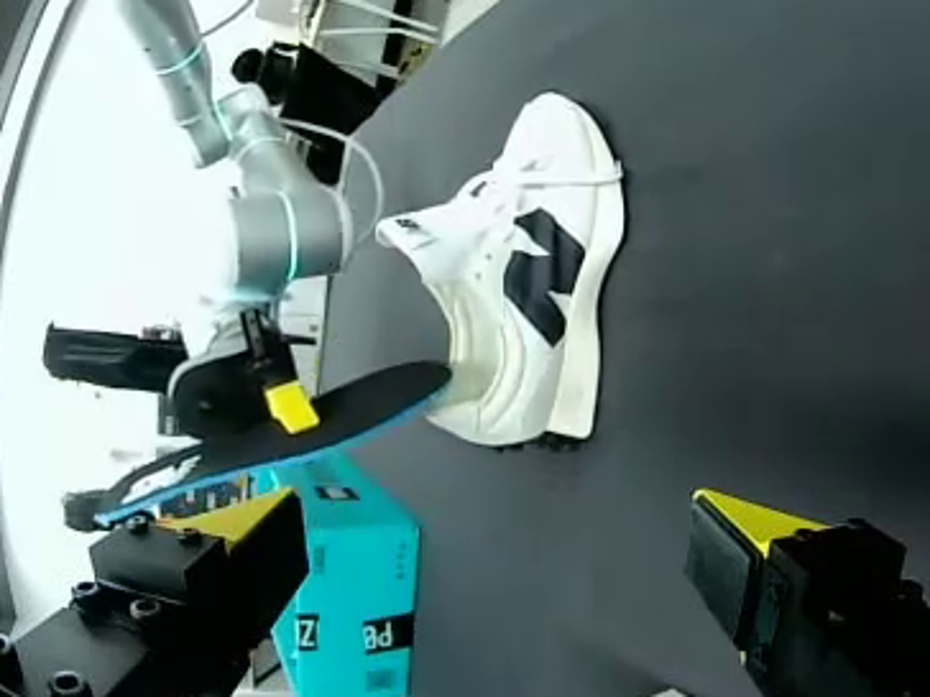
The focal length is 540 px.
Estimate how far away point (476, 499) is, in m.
0.525
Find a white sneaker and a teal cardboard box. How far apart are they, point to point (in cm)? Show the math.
White sneaker: at (512, 256), depth ≈ 38.4 cm
Teal cardboard box: at (341, 634), depth ≈ 55.9 cm
Difference in the image plane ≈ 49.6 cm
Depth difference = 55.9 − 38.4 = 17.5 cm
Straight-line distance = √(difference in the image plane² + depth difference²) = √(49.6² + 17.5²) = 52.6 cm
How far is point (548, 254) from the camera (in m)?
0.388
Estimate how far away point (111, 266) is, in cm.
268.1
